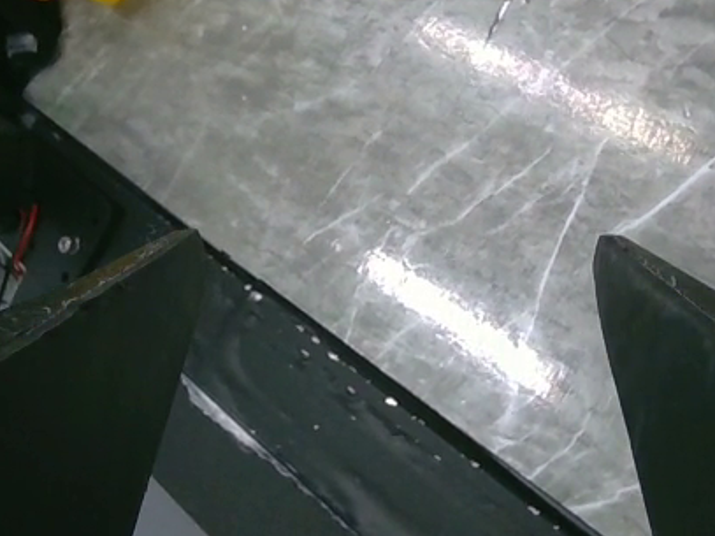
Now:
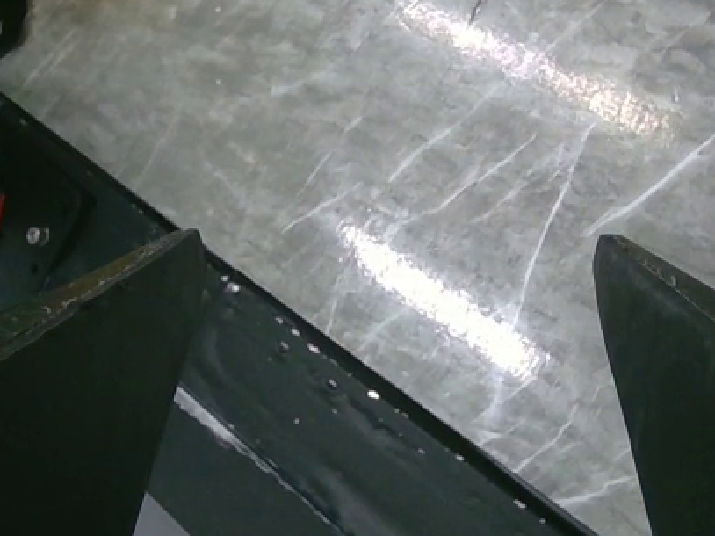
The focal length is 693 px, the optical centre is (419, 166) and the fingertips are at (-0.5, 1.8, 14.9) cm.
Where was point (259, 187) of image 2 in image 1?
[282, 199]
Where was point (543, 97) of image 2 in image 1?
[558, 112]
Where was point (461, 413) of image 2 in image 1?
[476, 421]
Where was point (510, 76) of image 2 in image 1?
[525, 92]
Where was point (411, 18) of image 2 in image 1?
[430, 36]
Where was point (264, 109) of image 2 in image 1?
[287, 124]
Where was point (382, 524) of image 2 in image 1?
[399, 529]
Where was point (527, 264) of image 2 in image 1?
[542, 274]
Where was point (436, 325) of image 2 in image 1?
[453, 334]
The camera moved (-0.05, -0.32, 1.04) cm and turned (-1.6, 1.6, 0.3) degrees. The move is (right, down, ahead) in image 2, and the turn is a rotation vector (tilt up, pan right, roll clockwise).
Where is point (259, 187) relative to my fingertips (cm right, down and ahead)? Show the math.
Same point in image 1: (282, 199)
Lens distortion: small
With the camera's turn undone = (282, 199) rotated by (1.6, -1.6, -0.3) degrees = (262, 181)
Shift in y = 181 - 187 = -6 px, too small to triangulate
Depth ≈ 36.7 cm
Right of the camera = (x - centre x) · depth / focal length = (259 - 419) · 36.7 / 693 = -8.5 cm
Down from the camera = (y - centre y) · depth / focal length = (187 - 166) · 36.7 / 693 = 1.1 cm
From the fingertips = (right, down, depth) - fingertips = (-8.5, 1.1, 36.7) - (-0.5, 1.8, 14.9) = (-8.0, -0.7, 21.8) cm
Between the fingers? no
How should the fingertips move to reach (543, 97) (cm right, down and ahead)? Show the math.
Same point in image 1: (558, 112)
Lens distortion: small
With the camera's turn undone = (558, 112) rotated by (1.6, -1.6, -0.3) degrees = (538, 92)
Shift in x = 538 - 543 = -5 px, too small to triangulate
Depth ≈ 31.3 cm
Right of the camera = (x - centre x) · depth / focal length = (543 - 419) · 31.3 / 693 = 5.6 cm
Down from the camera = (y - centre y) · depth / focal length = (97 - 166) · 31.3 / 693 = -3.1 cm
From the fingertips = (right, down, depth) - fingertips = (5.6, -3.1, 31.3) - (-0.5, 1.8, 14.9) = (6.1, -4.9, 16.4) cm
Between the fingers? no
